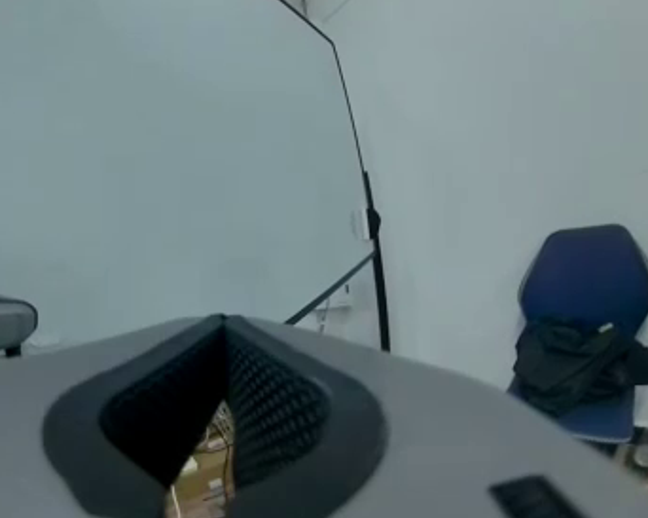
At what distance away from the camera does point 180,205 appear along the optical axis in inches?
14.12

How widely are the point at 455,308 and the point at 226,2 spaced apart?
59.12 inches

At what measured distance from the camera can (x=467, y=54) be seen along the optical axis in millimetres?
1009

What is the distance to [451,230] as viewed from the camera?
134.0 cm

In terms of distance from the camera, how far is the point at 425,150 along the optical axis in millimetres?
1309

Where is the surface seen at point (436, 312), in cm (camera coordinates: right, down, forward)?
(55.5, 27.1, 150.8)

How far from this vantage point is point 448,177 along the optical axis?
1275 mm

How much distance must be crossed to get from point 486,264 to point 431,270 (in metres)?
0.268

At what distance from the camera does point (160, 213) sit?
32.9 cm

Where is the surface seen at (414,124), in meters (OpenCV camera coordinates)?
(0.457, -0.604, 1.299)

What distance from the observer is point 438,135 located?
1237 mm

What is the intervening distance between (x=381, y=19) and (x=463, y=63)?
0.503 m

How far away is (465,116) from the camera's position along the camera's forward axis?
3.699ft

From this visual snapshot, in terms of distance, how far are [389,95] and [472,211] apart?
67.4 centimetres

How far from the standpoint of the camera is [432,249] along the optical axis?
1438mm

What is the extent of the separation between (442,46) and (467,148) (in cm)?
45.7

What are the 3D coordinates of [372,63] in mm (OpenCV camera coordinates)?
(315, -984, 1318)
